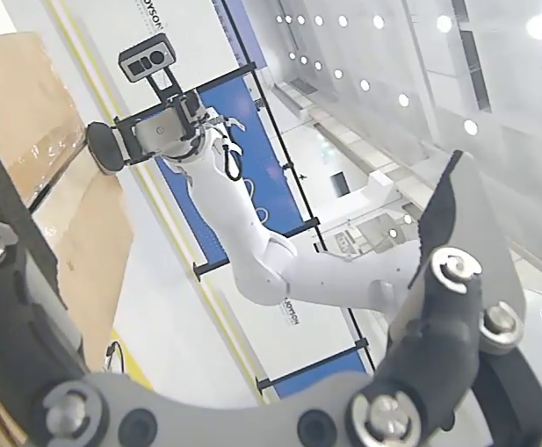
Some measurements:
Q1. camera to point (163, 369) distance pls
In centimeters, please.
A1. approximately 247.9 centimeters

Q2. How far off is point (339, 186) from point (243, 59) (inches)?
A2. approximately 156.8 inches

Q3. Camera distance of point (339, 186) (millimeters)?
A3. approximately 6807 millimeters

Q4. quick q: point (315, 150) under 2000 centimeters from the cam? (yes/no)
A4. yes

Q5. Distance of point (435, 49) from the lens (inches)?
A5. approximately 219.8 inches

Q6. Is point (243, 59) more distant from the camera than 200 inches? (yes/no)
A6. no

